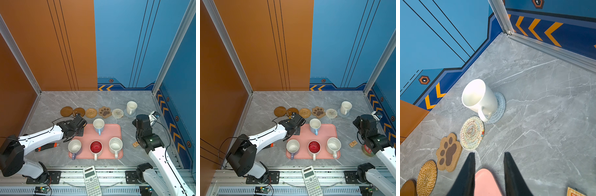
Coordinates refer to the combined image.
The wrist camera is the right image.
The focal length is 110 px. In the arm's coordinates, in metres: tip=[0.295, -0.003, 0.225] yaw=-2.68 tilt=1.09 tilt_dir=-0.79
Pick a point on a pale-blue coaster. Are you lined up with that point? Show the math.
Pale-blue coaster: pixel (499, 108)
Spot straight below the gripper: (539, 161)
Error right in the image ≈ -0.092 m
Error up in the image ≈ 0.143 m
Image right, in the arm's axes = (cos(yaw), sin(yaw)) = (cos(-2.68), sin(-2.68)) = (-0.895, -0.445)
Image up, in the arm's axes = (-sin(yaw), cos(yaw)) = (0.445, -0.895)
Move = error right × image right + error up × image up = -0.092 × (-0.895, -0.445) + 0.143 × (0.445, -0.895) = (0.146, -0.087) m
Target = tip + move = (0.295, -0.003) + (0.146, -0.087) = (0.441, -0.090) m
Length of the move = √(0.146² + (-0.087)²) = 0.170 m
Lined up (within 0.02 m)? 0.170 ≥ 0.02, so no
